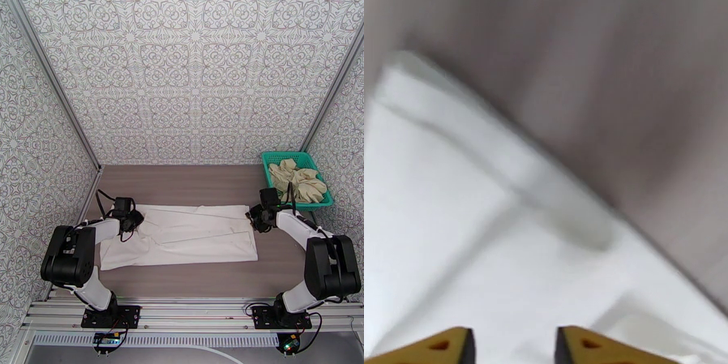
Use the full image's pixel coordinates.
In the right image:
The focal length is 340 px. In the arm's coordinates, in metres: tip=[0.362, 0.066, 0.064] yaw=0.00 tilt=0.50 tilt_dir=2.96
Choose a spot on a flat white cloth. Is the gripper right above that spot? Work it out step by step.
Flat white cloth: pixel (442, 247)
Where the gripper would land: (590, 253)
Offset right in the picture: about -0.076 m
Offset up in the picture: about -0.021 m
Picture right, in the arm's axes = (cos(yaw), sin(yaw)) = (cos(0.00), sin(0.00)) = (1.000, 0.000)
Picture up, in the arm's axes = (-sin(yaw), cos(yaw)) = (0.000, 1.000)
Move = offset right * picture right + offset up * picture up = -0.076 * (1.000, 0.000) + (-0.021) * (0.000, 1.000) = (-0.076, -0.021) m
Goal = tip + move = (0.362, 0.066) + (-0.076, -0.021) = (0.286, 0.045) m
Length of the move = sqrt((-0.076)^2 + (-0.021)^2) = 0.079 m
Lined up (within 0.02 m)? 0.079 >= 0.02, so no
